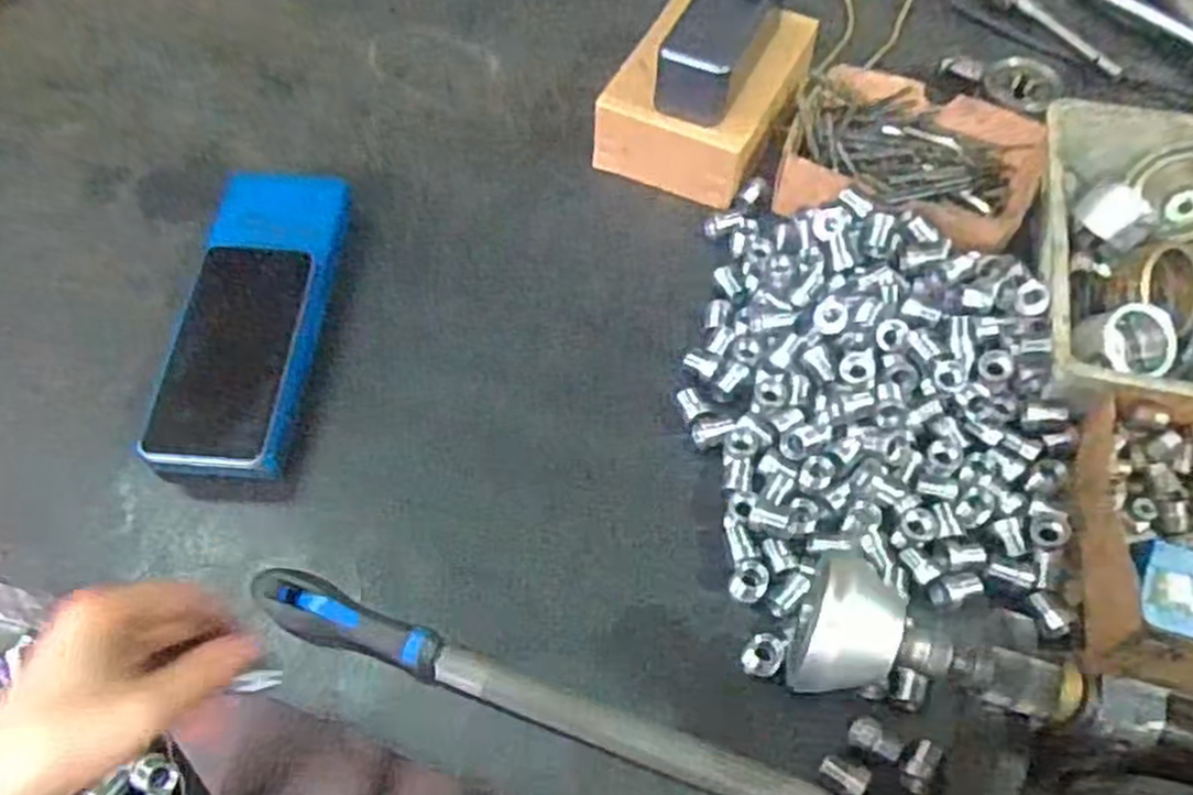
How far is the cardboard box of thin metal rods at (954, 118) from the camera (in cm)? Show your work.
Edge pixels: (787, 133), (1042, 183)
True size ≈ 19.2 cm
Apparent size = sqrt((1042 - 787)^2 + (183 - 133)^2) = 260 px
Focal length ≈ 840 px
Depth = focal length * true size / apparent size = 840 * 19.2 / 260 = 62.0 cm
